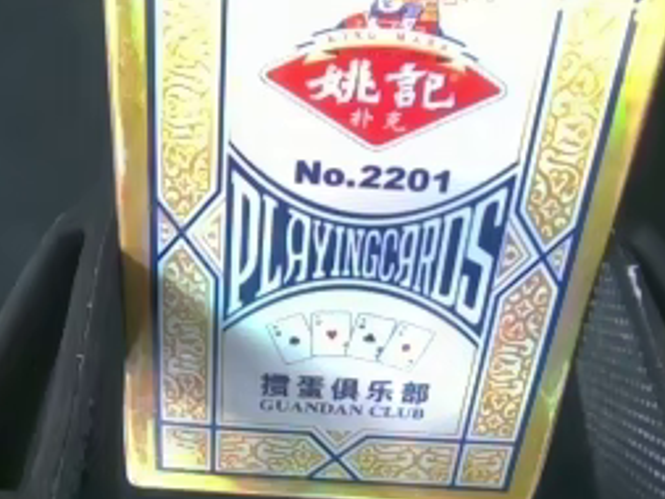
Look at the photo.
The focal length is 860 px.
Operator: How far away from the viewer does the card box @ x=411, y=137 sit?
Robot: 4.3 inches
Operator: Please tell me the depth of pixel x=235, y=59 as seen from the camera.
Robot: 4.1 inches
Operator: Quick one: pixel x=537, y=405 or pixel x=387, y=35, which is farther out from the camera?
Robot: pixel x=537, y=405
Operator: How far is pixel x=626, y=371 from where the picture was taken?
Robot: 4.4 inches
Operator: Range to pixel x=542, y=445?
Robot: 5.4 inches
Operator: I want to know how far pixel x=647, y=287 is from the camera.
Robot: 4.6 inches
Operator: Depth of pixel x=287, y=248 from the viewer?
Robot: 4.6 inches
